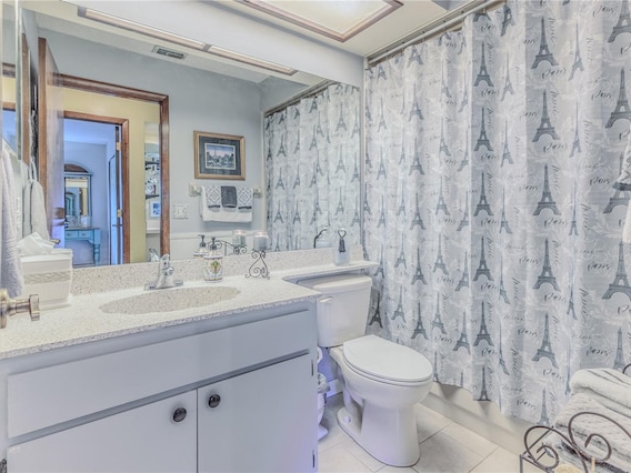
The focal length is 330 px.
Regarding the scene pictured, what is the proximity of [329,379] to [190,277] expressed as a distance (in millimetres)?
1108

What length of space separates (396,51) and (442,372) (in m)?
1.88

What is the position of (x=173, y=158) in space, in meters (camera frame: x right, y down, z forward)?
(-0.68, -0.38, 1.58)

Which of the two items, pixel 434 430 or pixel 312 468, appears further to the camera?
pixel 434 430

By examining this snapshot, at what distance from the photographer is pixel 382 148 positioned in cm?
207

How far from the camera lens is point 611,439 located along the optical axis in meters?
0.73

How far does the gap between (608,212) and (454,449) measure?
129 centimetres

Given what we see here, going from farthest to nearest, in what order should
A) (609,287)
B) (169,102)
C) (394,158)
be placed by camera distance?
(394,158), (169,102), (609,287)

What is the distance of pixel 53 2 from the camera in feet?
4.19

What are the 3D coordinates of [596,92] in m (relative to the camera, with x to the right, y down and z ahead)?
(1.07, -0.55, 1.24)

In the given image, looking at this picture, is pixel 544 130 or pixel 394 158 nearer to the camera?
pixel 544 130

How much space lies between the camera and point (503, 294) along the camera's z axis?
1.54 metres

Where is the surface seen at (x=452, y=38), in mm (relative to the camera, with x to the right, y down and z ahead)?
(716, -1033, 1703)

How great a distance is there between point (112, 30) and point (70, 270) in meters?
1.04

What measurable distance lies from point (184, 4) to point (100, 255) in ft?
3.89

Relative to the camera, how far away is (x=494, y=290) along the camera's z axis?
5.24 feet

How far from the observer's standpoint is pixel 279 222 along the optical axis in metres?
1.89

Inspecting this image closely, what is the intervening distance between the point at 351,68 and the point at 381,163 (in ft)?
2.13

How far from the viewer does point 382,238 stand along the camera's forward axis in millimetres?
2093

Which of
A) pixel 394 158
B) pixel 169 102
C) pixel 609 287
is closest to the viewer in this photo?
pixel 609 287

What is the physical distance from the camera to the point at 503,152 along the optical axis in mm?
1541

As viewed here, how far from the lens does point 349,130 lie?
2.15m

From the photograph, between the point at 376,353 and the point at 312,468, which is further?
the point at 376,353
